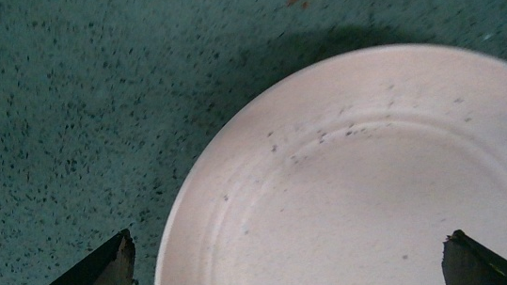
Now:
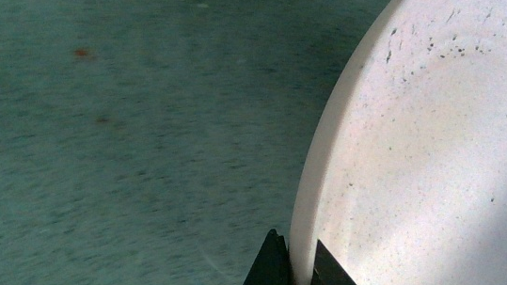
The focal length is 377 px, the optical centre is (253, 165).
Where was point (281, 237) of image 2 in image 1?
on the gripper
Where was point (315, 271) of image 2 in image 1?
on the gripper
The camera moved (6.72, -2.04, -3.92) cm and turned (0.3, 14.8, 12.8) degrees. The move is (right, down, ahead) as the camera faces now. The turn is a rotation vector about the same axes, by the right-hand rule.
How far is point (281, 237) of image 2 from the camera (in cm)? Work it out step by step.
Match in image 1: it moves with the camera, so can't triangulate
Depth by eye ≈ 9.4 cm
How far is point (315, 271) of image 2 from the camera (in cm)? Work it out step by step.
Match in image 1: it moves with the camera, so can't triangulate
Depth by eye ≈ 8.1 cm
